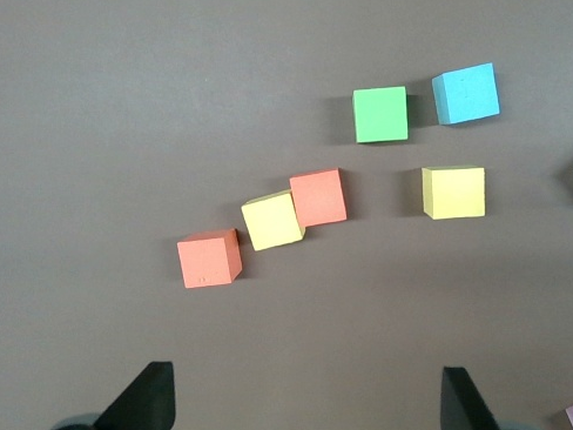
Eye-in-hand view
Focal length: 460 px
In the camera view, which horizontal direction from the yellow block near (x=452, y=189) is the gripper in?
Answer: Left.
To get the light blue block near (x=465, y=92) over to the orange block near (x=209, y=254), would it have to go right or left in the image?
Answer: Left.
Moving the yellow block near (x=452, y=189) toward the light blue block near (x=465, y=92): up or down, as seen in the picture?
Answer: Up.
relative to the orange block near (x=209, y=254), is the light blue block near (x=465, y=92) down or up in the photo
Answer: Up.
